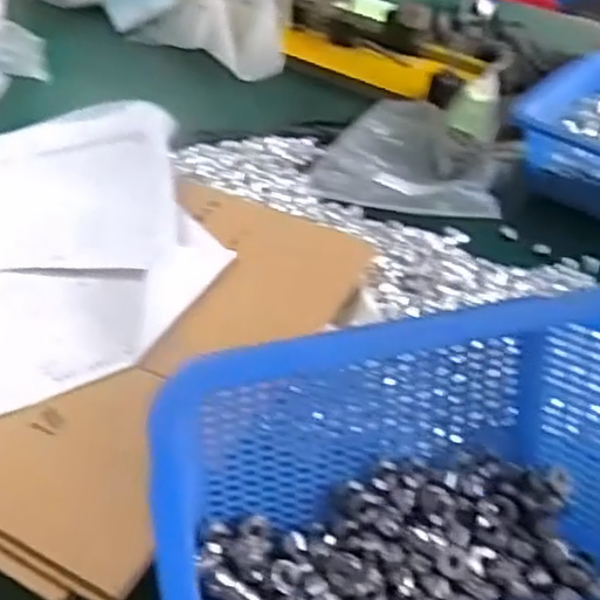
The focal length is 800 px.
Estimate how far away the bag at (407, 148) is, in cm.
89.8
